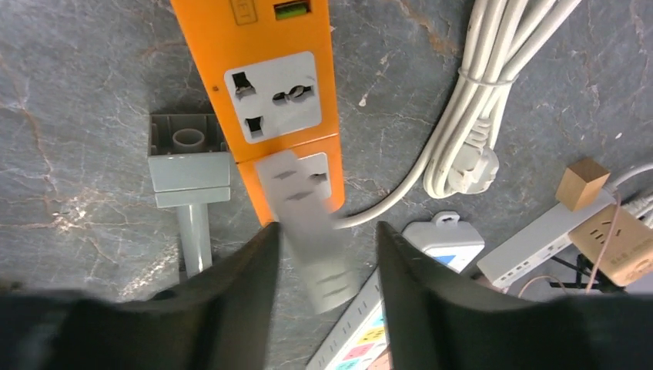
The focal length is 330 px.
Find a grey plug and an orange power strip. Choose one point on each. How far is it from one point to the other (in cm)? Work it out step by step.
Grey plug: pixel (327, 270), depth ≈ 12.7 cm
Orange power strip: pixel (262, 46), depth ≈ 11.2 cm
Offset in the image plane ≈ 8.2 cm
Depth offset = 12.7 − 11.2 = 1.5 cm
Distance = √(offset in the image plane² + depth offset²) = √(8.2² + 1.5²) = 8.3 cm
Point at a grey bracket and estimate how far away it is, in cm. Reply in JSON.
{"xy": [189, 171], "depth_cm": 13.8}
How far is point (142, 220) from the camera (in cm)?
18.8
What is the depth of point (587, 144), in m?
0.306
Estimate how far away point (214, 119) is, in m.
0.155
